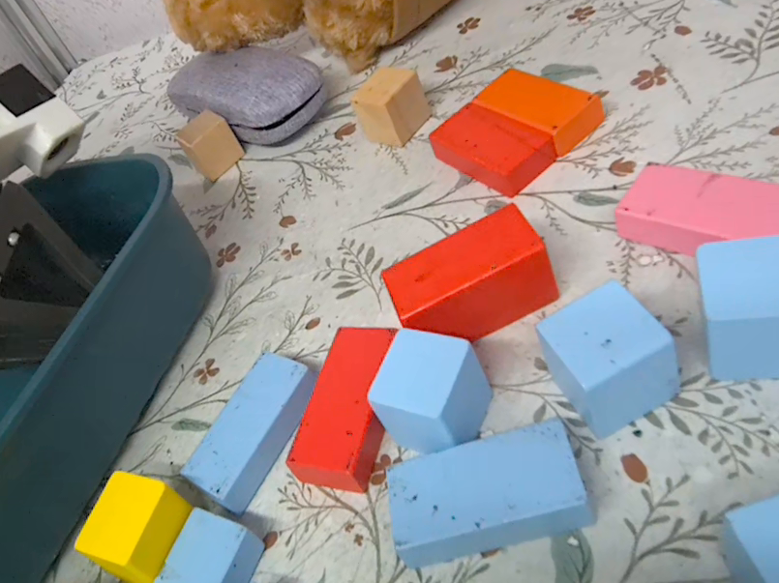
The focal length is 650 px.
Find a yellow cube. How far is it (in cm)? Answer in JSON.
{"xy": [135, 518], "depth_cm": 23.7}
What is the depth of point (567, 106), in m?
0.306
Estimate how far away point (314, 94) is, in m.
0.414
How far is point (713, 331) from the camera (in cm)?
19.4
